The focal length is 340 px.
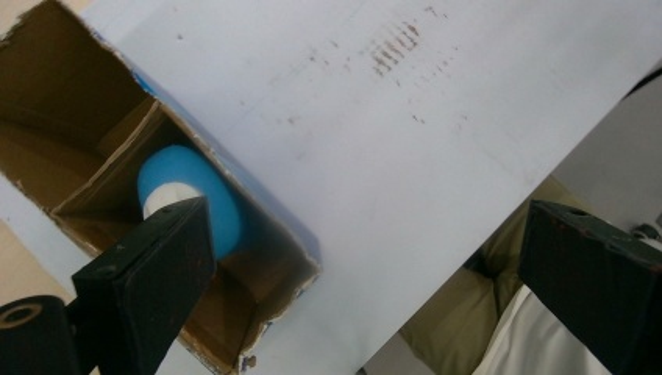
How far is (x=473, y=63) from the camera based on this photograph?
37.8cm

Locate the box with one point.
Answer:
(74, 127)

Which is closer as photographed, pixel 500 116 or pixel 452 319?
pixel 500 116

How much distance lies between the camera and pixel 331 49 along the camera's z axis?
1.196 ft

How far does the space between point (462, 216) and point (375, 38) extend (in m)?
0.217

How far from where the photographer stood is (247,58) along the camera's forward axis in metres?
0.358

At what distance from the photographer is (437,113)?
1.221 feet

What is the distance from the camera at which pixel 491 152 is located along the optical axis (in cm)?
37.4

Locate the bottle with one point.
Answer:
(227, 205)

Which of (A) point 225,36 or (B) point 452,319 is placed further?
(B) point 452,319

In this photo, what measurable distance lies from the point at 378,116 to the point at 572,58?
0.239 meters

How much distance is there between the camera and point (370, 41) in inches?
14.48

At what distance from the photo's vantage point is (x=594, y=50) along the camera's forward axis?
0.390 meters

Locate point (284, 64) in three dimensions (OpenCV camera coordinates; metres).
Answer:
(-0.049, -0.131, 0.361)

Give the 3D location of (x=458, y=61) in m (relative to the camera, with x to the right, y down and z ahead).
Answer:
(0.141, -0.141, 0.376)

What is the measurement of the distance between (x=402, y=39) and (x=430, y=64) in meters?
0.041

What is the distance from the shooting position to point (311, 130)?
362 mm

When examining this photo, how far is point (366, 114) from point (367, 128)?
0.050 feet
